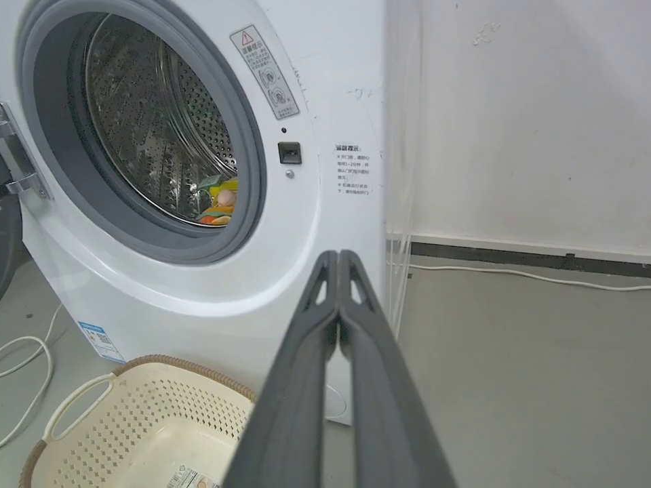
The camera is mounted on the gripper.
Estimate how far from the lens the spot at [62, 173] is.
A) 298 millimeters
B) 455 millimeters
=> B) 455 millimeters
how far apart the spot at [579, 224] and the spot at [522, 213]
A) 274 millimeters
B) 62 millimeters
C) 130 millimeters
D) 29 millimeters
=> C) 130 millimeters
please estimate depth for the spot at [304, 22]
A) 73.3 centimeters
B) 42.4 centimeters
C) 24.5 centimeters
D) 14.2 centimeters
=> C) 24.5 centimeters
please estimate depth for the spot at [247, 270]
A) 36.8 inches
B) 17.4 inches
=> B) 17.4 inches
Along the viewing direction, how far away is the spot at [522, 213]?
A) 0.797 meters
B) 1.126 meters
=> A) 0.797 meters
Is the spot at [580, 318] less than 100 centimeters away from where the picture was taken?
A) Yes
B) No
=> A) Yes
